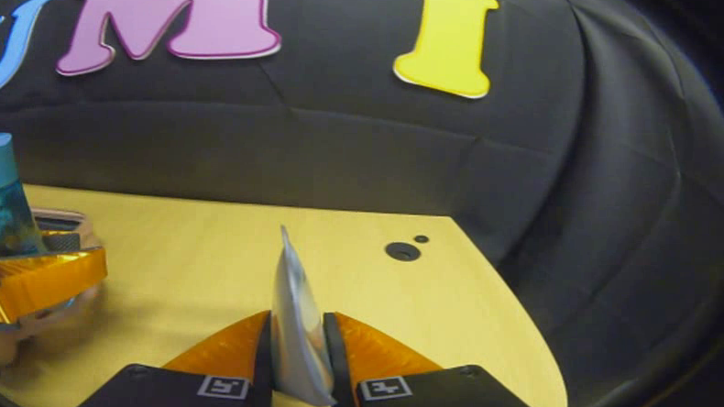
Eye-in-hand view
**Question:** What's the length of the vector from the table at column 190, row 271 to the spot at pixel column 271, row 175?
**Answer:** 0.229 m

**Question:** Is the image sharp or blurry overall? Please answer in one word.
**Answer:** Blurry

**Question:** depth of the spot at pixel column 355, row 129
**Answer:** 0.451 m

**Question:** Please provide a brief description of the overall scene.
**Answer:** A gripper with orange fingers and black mounts bearing square markers holds a shiny, silvery, pointed item above a pale wooden surface. Dark fabric hangs behind the surface, with large pastel and yellow letter shapes attached to it. At the left edge, a teal item and an orange piece are partly visible.

**Question:** checking depth order, the table at column 190, row 271 or the spot at pixel column 341, row 394 nearer the camera?
**Answer:** the spot at pixel column 341, row 394

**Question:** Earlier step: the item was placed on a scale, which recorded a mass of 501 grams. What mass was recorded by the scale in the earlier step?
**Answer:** 501 grams

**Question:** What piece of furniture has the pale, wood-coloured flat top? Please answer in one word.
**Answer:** Table

